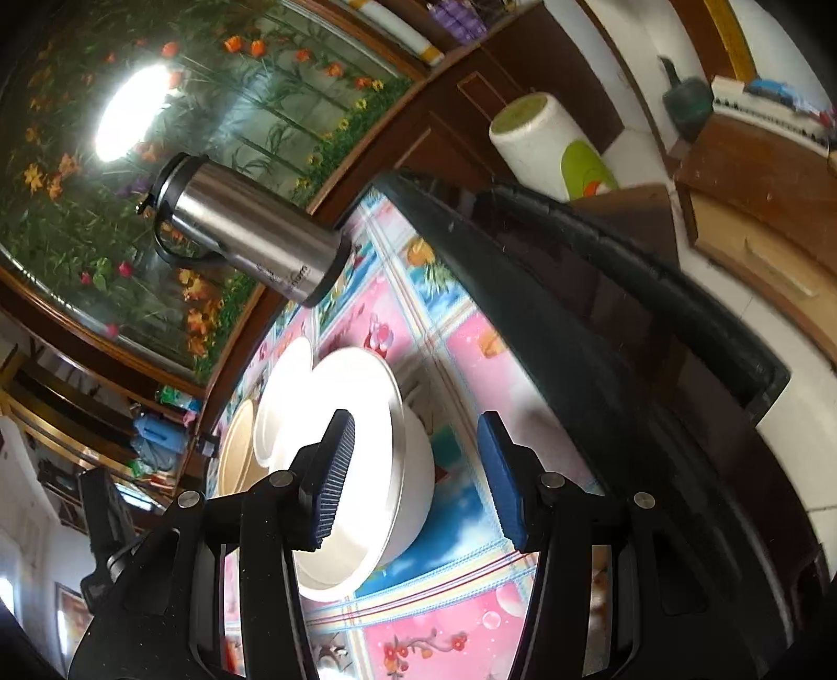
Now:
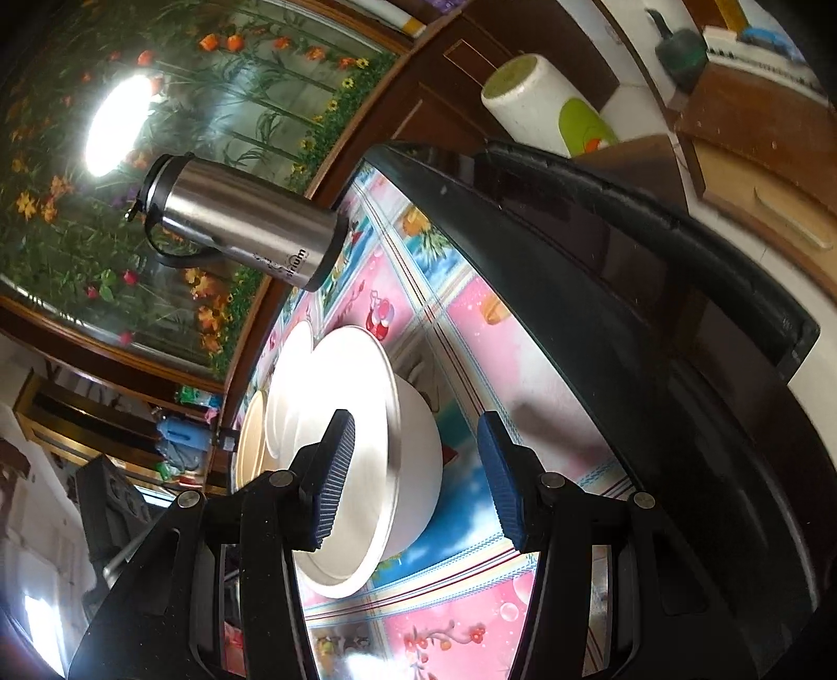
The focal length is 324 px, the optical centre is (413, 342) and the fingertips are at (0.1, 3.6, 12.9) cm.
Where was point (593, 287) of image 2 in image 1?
[583, 331]
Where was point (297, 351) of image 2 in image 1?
[295, 365]
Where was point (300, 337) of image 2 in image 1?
[299, 351]
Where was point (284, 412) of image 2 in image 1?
[275, 424]
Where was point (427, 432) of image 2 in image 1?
[422, 450]
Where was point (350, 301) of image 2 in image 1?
[348, 322]
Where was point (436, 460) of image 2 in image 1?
[429, 477]
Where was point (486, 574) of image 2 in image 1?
[470, 584]
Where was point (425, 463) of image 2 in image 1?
[419, 478]
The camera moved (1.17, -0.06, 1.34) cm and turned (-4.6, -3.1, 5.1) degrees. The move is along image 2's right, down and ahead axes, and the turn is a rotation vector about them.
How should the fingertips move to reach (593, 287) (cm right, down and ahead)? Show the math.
In image 1: (583, 331)
Lens distortion: too large to triangulate
Estimated depth: about 12.2 cm
Right of the camera: about 7.7 cm
Down from the camera: about -2.4 cm
Offset = (right, down, depth) - fingertips = (7.7, -2.4, 12.2) - (0.1, 3.6, 12.9) = (7.6, -6.0, -0.7) cm
Is that point where the fingertips would close? no
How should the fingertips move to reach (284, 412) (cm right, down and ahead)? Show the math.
In image 1: (275, 424)
Lens distortion: too large to triangulate
Estimated depth: about 31.9 cm
Right of the camera: about -13.8 cm
Down from the camera: about 7.5 cm
Offset = (right, down, depth) - fingertips = (-13.8, 7.5, 31.9) - (0.1, 3.6, 12.9) = (-13.9, 3.9, 19.0) cm
Is that point where the fingertips would close? no
